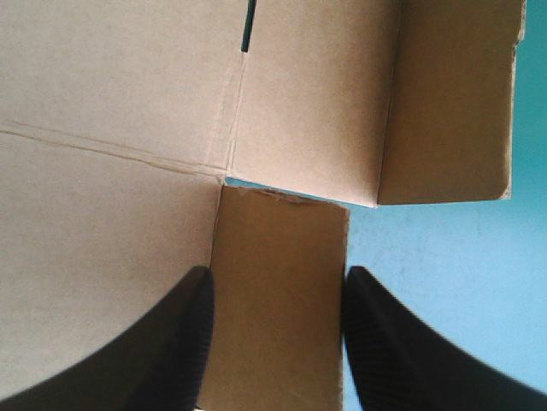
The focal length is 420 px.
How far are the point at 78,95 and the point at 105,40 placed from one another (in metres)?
0.024

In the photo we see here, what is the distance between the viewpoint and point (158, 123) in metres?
0.177

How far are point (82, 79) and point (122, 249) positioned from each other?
6.7 cm

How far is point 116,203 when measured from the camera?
0.168m

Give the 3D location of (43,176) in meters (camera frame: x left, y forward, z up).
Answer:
(0.082, 0.153, 0.003)

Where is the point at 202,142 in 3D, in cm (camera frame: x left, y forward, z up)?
(3.1, 19.0, 1.9)

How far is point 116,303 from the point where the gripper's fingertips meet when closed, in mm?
81

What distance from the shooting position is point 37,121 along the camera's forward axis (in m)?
0.151

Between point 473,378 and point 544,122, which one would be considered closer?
point 473,378

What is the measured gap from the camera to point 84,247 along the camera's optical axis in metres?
0.162

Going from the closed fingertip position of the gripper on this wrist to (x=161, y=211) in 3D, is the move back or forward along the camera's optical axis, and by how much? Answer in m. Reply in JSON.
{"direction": "forward", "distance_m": 0.057}

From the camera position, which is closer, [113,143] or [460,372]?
[460,372]

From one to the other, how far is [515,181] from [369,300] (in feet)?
1.041

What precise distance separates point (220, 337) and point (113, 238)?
5.7cm

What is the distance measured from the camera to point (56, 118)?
0.507ft

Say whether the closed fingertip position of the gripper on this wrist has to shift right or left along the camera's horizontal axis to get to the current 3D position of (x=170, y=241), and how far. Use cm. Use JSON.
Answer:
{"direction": "left", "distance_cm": 4.5}

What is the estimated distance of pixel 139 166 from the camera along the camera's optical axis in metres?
0.173

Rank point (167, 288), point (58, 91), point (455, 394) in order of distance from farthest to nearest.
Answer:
point (167, 288), point (58, 91), point (455, 394)

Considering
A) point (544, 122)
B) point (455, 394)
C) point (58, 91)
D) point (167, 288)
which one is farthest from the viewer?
point (544, 122)

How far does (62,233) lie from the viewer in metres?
0.157

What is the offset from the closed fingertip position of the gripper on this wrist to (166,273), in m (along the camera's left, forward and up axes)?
(0.047, 0.059, -0.006)

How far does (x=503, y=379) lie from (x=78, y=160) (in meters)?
0.148

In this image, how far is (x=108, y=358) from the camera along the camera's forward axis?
7.5cm

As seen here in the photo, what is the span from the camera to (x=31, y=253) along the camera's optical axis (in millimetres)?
151

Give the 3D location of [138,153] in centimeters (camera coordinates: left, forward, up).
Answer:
(5.5, 17.3, 1.3)

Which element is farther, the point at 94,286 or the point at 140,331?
the point at 94,286

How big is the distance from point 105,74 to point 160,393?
0.131 meters
